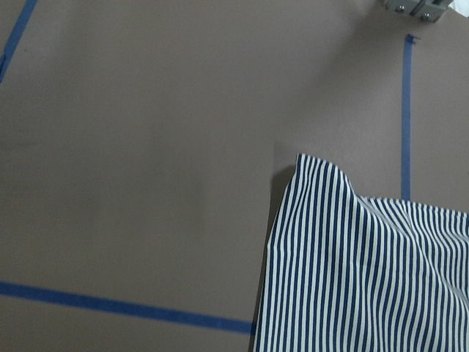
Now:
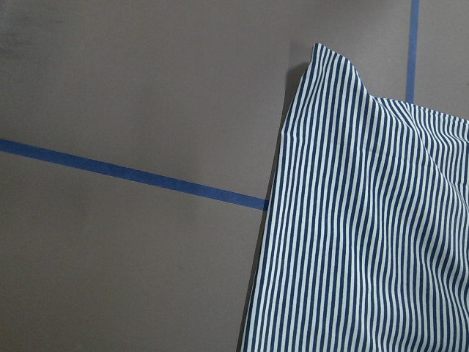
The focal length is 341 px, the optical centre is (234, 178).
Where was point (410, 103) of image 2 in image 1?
[406, 201]
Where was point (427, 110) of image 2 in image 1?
[425, 207]
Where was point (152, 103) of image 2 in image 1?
[128, 227]
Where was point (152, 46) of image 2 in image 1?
[128, 164]
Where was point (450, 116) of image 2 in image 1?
[451, 211]
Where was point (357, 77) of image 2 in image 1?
[346, 184]
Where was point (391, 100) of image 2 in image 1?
[385, 200]
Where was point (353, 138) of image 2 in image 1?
[345, 251]
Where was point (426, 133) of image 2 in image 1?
[426, 236]
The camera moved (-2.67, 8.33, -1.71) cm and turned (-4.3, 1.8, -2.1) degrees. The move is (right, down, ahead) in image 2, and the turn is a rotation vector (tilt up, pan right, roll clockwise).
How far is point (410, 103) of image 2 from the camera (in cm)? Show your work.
In image 1: (406, 201)
Lens distortion: small
Without the rotation = (406, 201) rotated by (4.3, -1.8, 2.1) degrees = (392, 181)
Shift in y = 181 - 103 = 78 px
Pixels from centre = 181 - 178 = 3 px
Depth = (focal length × move down - pixels from centre × move ahead) / shift = (341 × 8.33 - 3 × (-1.71)) / 78 = (2840.53 - (-5.13)) / 78 = 2845.66 / 78 = 36.5 cm
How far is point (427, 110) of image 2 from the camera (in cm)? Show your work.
In image 1: (425, 207)
Lens distortion: small
Without the rotation = (425, 207) rotated by (4.3, -1.8, 2.1) degrees = (410, 188)
Shift in y = 188 - 110 = 78 px
Pixels from centre = 188 - 178 = 10 px
Depth = (focal length × move down - pixels from centre × move ahead) / shift = (341 × 8.33 - 10 × (-1.71)) / 78 = (2840.53 - (-17.1)) / 78 = 2857.63 / 78 = 36.6 cm
